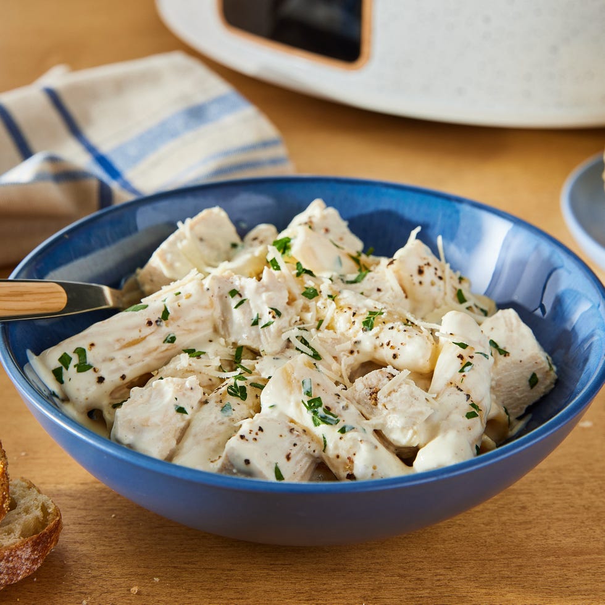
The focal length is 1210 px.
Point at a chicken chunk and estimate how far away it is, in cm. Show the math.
Location: (157, 416)
Endpoints: (122, 443), (197, 384)
Size in the image = √((197 − 122)² + (443 − 384)²) = 95 px
Physical size ≈ 3.0 cm
Depth = focal length × physical size / size in the image = 1210 × 3.0 / 95 = 38.2 cm
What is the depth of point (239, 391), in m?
0.391
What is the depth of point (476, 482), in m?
0.350
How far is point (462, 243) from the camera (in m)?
0.476
